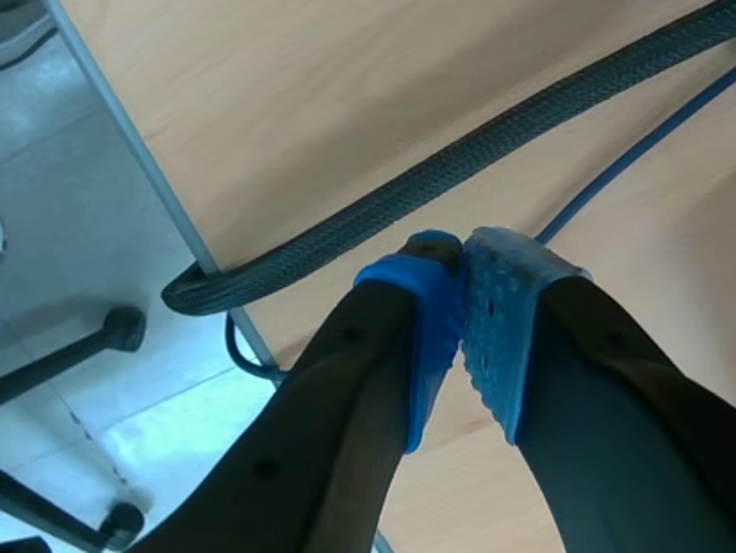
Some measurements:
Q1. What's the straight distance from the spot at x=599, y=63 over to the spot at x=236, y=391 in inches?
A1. around 41.8in

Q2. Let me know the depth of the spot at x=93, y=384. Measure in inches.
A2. around 48.0in

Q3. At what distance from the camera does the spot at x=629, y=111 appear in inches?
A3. around 11.1in

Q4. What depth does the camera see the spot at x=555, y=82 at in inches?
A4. around 9.9in

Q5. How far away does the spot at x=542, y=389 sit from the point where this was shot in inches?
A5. around 4.1in

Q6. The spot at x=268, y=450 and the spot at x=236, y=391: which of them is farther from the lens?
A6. the spot at x=236, y=391

